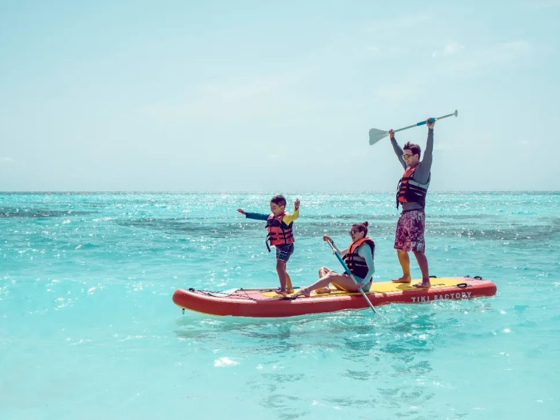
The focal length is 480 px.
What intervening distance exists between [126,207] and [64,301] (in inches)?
1711

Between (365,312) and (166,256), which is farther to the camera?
(166,256)

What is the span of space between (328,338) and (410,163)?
113 inches

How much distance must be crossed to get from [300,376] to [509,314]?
11.9ft

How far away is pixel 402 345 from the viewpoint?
17.9 feet

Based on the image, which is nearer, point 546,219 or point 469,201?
point 546,219

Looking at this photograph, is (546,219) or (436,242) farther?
(546,219)

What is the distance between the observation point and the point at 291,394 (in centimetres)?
422

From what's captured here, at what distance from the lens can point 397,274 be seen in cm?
1068

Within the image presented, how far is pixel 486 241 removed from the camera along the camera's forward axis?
55.6ft

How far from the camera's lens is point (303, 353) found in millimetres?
5151

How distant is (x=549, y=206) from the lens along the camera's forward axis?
49.4 m

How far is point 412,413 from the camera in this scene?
383cm

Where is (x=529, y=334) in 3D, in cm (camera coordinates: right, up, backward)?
(302, -150, -584)

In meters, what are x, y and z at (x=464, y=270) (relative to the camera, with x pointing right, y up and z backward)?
(4.20, -1.37, -10.99)

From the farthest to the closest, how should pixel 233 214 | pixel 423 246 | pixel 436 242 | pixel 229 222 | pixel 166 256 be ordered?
pixel 233 214 → pixel 229 222 → pixel 436 242 → pixel 166 256 → pixel 423 246

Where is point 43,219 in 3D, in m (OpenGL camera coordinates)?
(-14.10, -0.56, -28.54)

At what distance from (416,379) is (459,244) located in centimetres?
1267

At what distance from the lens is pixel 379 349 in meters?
5.31

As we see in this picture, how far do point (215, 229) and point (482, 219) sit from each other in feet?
55.7

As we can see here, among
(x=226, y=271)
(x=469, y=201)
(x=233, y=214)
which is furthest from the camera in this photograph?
(x=469, y=201)

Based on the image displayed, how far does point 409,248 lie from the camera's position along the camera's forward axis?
22.9ft

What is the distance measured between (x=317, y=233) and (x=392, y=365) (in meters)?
16.1
